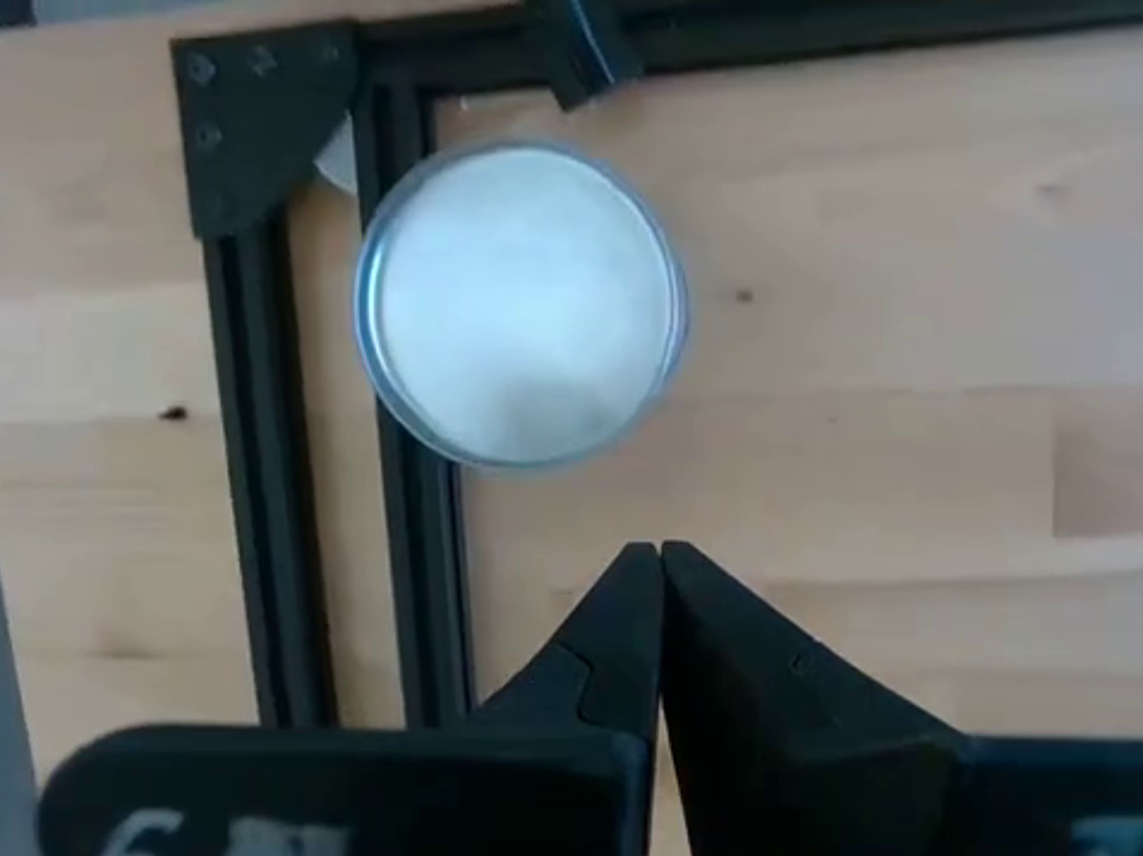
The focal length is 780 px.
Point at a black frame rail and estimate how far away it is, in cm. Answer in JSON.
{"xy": [271, 82], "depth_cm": 23.3}
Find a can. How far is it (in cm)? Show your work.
Location: (521, 296)
Edges: (355, 305), (686, 305)
Apparent span = 686 - 355 = 331 px
Real span ≈ 7.0 cm
Distance from the camera = focal length * real span / apparent span = 780 * 7.0 / 331 = 16.5 cm
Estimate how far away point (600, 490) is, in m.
0.262
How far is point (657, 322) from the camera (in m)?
0.157
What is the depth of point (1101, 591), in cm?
24.0
